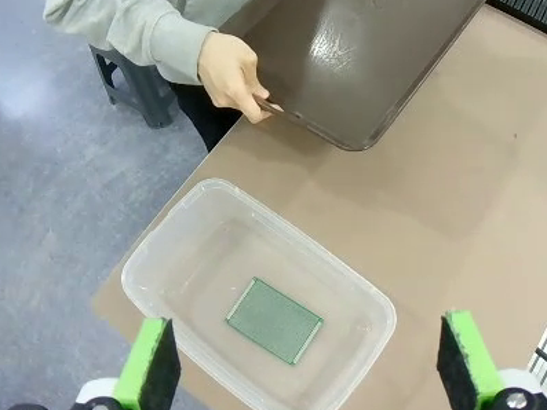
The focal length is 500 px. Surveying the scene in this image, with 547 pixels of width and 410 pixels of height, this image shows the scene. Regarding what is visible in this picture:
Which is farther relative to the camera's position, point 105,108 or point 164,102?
point 105,108

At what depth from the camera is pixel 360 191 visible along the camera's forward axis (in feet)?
2.49

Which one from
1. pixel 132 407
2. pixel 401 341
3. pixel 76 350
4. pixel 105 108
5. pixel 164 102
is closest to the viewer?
pixel 132 407

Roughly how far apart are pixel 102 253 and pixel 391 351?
1.30 meters

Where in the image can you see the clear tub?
(199, 347)

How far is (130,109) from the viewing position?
1.93 meters

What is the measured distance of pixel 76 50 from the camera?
82.21 inches

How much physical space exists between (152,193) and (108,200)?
177 mm

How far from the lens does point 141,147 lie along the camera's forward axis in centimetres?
185.6

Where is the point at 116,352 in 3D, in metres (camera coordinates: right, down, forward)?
(-0.531, 0.501, 1.573)

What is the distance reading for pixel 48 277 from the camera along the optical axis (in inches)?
66.58

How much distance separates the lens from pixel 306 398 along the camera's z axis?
2.137 ft

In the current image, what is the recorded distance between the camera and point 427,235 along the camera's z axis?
2.367ft

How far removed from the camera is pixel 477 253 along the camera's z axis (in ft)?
2.30

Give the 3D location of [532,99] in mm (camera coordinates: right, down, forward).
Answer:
(462, -185, 790)

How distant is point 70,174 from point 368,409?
1.57 meters

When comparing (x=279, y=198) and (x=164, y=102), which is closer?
(x=279, y=198)

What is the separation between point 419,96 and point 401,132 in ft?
0.27
